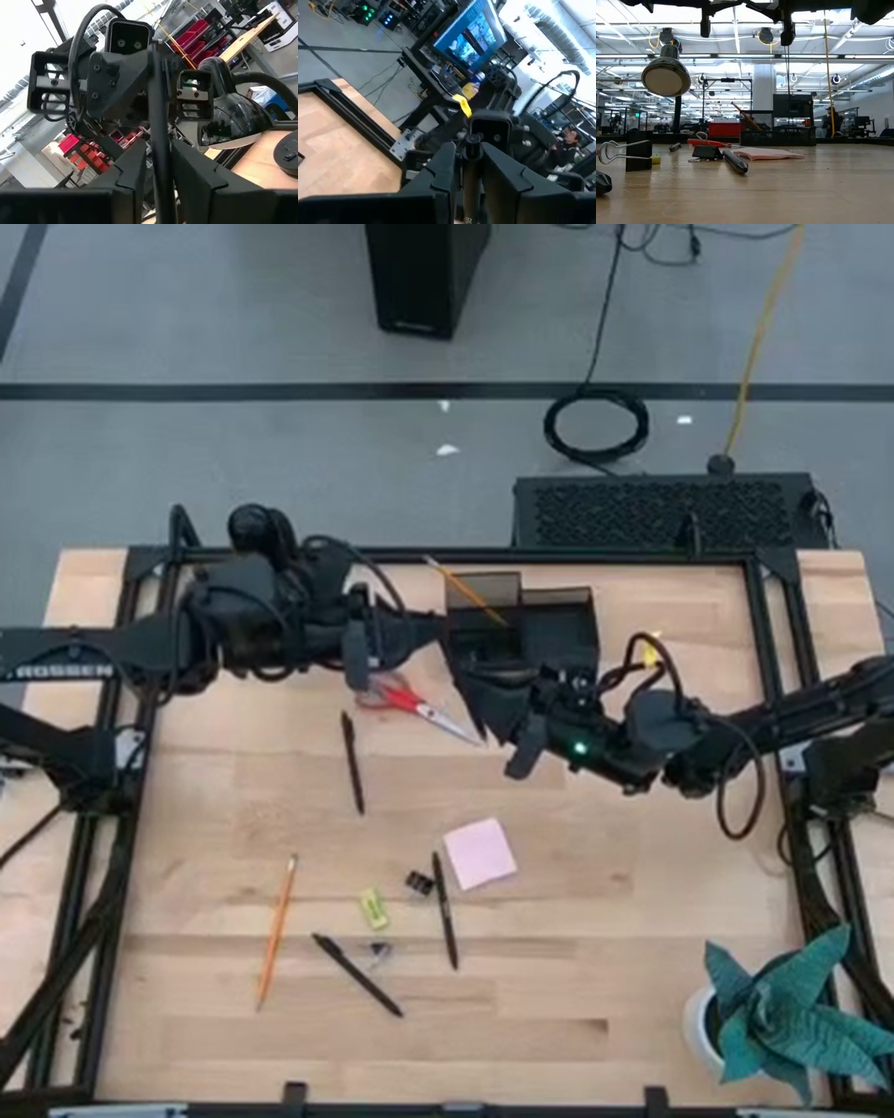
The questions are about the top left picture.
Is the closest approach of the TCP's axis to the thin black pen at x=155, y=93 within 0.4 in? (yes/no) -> No
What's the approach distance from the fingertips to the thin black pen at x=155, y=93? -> About 0.6 in.
